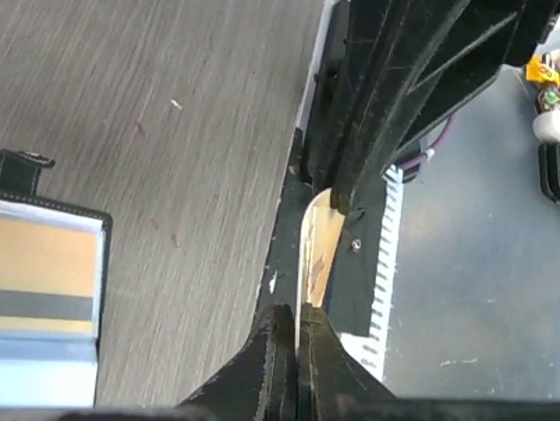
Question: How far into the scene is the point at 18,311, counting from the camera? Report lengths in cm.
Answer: 26.8

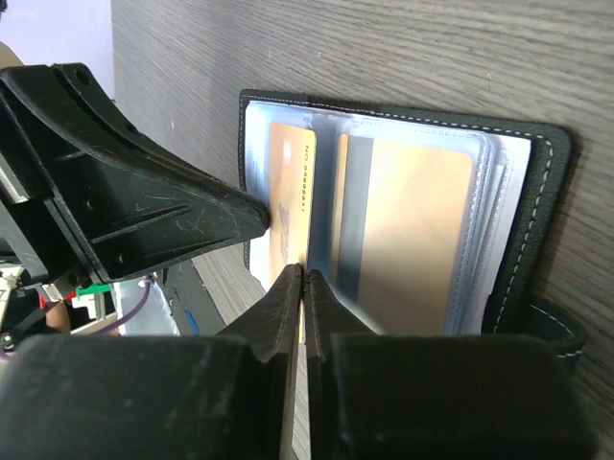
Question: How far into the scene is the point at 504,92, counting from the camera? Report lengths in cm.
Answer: 9.3

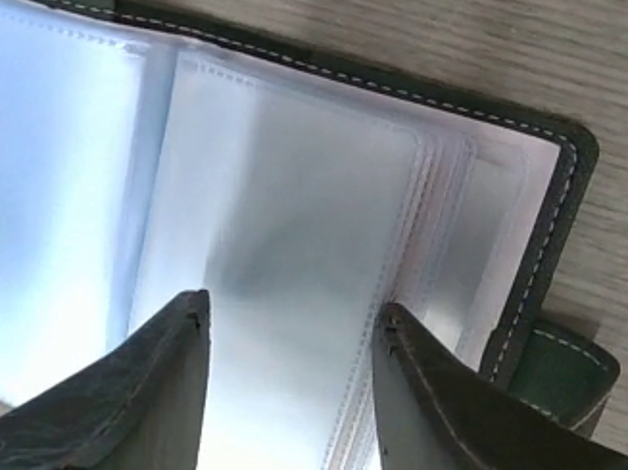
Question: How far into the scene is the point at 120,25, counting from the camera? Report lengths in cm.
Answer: 15.3

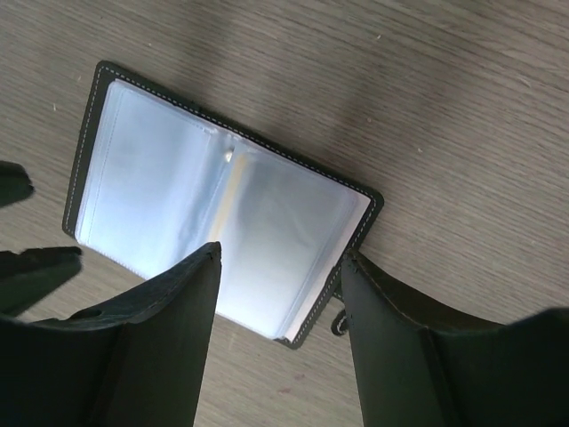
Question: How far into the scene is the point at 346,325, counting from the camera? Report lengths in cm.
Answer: 19.4

